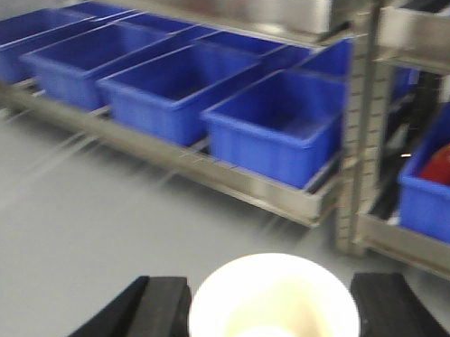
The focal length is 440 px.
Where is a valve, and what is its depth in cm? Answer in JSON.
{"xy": [254, 308], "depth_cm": 12.8}
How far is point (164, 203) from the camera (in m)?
1.818
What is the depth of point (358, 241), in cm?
121.7
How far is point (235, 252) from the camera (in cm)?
158.1
